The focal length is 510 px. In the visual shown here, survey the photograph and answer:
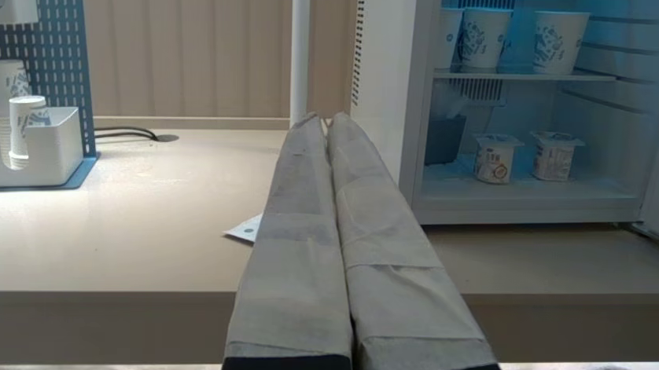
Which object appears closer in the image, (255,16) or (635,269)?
(635,269)

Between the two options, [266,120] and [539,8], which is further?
[266,120]

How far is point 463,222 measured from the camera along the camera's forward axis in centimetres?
72.4

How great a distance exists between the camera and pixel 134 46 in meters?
1.099

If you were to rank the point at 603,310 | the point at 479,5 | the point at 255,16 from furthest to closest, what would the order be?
the point at 255,16
the point at 479,5
the point at 603,310

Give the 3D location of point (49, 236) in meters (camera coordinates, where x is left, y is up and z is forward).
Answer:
(0.361, -0.067, 0.638)

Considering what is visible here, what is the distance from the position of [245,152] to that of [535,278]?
1.915ft

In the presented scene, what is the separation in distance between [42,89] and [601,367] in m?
1.025

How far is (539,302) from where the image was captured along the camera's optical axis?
1.994 ft

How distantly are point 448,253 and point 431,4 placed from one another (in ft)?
1.005

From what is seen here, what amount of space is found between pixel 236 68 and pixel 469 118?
53.9 cm

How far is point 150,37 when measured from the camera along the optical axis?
1097mm

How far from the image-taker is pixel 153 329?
55.9cm

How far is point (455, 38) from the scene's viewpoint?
0.774m

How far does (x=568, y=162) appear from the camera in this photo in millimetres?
774

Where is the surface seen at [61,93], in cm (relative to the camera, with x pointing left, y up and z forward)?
(47.4, 16.1, 86.5)

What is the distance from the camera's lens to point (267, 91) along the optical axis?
1181mm

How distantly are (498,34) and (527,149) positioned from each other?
180 mm

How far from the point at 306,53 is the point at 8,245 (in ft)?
1.931

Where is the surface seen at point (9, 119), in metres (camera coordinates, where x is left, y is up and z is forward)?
(0.509, 0.104, 0.769)

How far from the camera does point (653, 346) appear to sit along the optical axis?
2.153 feet

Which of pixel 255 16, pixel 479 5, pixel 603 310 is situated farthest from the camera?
pixel 255 16

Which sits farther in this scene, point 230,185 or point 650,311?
point 230,185
